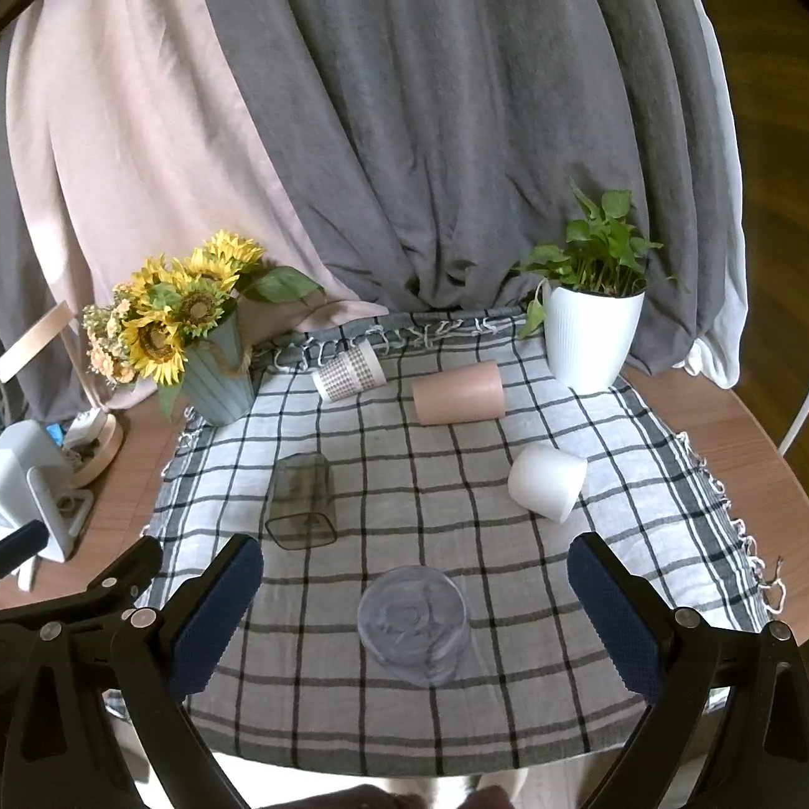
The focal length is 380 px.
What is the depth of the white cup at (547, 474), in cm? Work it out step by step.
Real span ≈ 6.4 cm
Edge pixels: (533, 511), (557, 449)
Span in the image = √((557 - 533)² + (511 - 449)²) = 66 px
Distance = focal length · real span / span in the image = 380 · 6.4 / 66 = 36.8 cm
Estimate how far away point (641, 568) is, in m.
0.307
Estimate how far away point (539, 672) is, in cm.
25.9
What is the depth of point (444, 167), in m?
0.444
